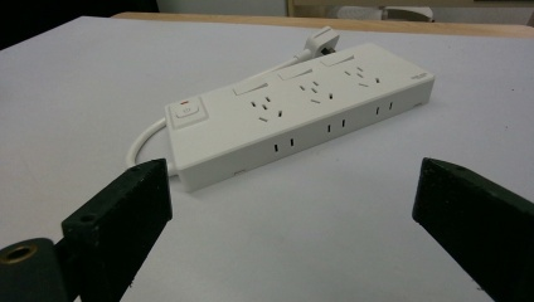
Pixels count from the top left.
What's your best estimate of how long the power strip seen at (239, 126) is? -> 0.208 metres
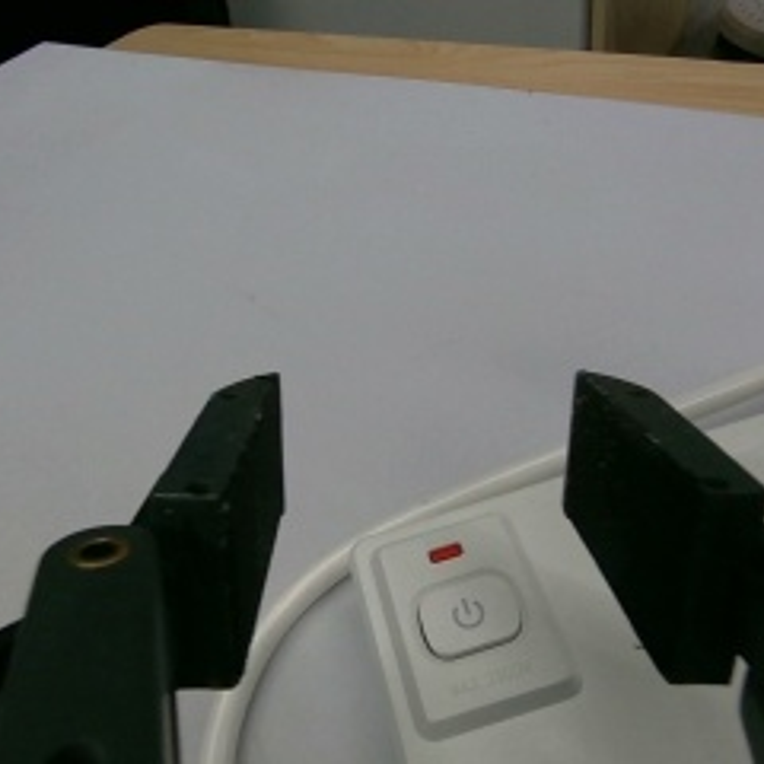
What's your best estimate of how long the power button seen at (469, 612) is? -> 0.019 metres
